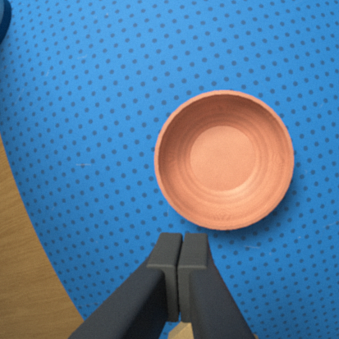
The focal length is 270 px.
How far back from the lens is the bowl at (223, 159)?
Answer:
About 23.6 cm.
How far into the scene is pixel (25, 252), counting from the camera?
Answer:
About 131.2 cm.
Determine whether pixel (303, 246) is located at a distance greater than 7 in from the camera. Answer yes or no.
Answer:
Yes.
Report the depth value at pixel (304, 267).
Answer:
About 24.0 cm.
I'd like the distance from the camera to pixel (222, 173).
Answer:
About 23.7 cm.
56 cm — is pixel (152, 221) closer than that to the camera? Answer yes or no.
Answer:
Yes.
